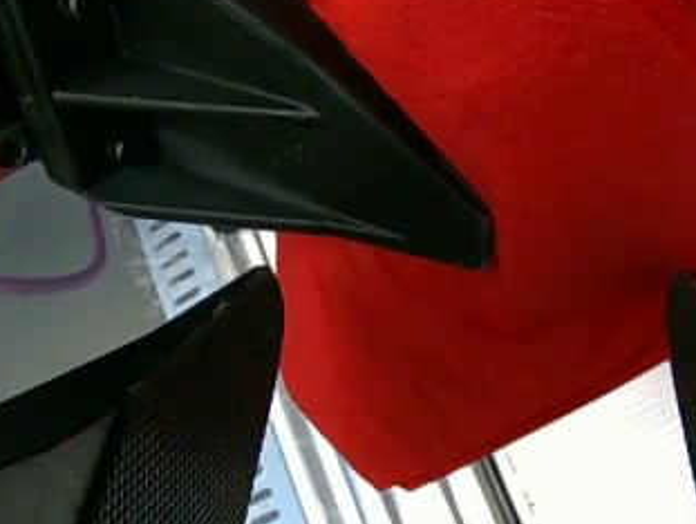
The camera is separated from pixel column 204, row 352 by 11.3 cm.
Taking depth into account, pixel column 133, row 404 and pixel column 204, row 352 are 2.0 cm apart.
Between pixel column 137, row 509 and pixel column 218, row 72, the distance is 8.1 cm.
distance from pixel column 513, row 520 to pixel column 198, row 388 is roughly 31.1 cm
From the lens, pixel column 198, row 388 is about 11.1 cm away.
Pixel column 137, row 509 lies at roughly 9.5 cm from the camera.
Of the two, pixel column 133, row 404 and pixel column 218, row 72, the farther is pixel column 218, row 72.
